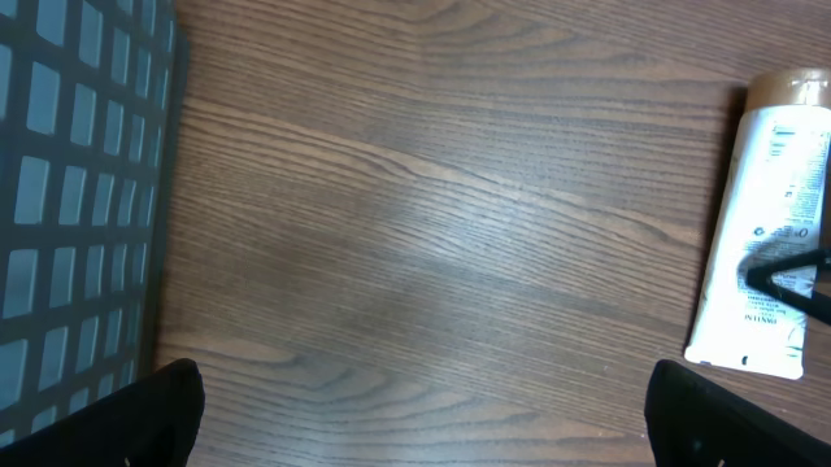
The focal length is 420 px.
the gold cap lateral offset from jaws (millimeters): right 257
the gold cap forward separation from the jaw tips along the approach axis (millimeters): 229
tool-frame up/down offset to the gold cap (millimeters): up 38
